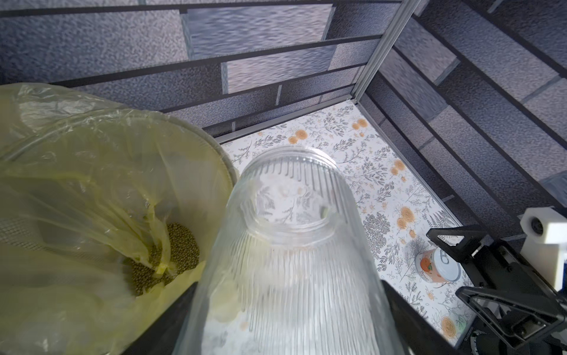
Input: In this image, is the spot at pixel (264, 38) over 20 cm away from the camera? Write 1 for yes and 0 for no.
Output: 1
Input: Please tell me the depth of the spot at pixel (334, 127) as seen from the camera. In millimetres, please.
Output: 708
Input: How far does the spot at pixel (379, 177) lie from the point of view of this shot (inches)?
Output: 25.6
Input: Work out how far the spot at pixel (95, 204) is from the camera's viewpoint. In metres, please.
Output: 0.270
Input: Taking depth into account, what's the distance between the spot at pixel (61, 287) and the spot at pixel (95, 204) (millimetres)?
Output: 115
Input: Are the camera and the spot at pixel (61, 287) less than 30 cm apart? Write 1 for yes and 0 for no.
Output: 1
